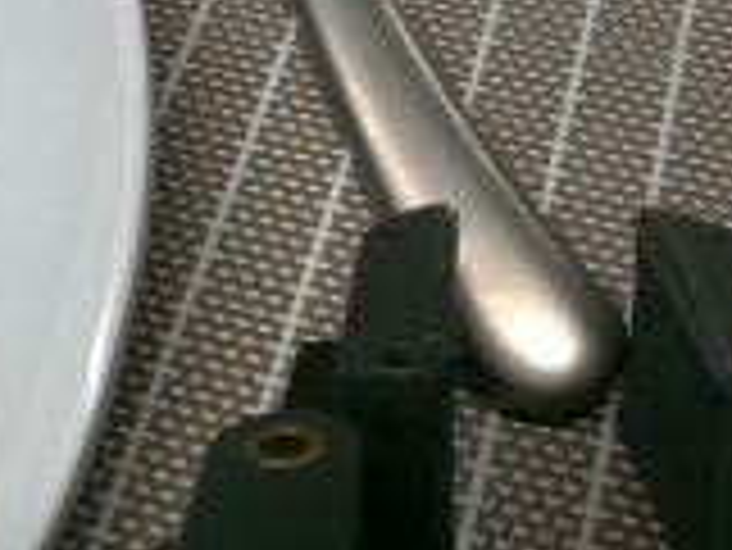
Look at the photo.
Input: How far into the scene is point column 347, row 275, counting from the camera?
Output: approx. 12.0 cm
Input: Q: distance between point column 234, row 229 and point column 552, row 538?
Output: approx. 5.3 cm
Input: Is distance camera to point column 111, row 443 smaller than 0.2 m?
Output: yes
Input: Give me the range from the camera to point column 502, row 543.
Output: approx. 10.8 cm
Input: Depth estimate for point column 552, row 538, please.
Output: approx. 10.8 cm
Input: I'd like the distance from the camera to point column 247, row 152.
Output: approx. 12.7 cm
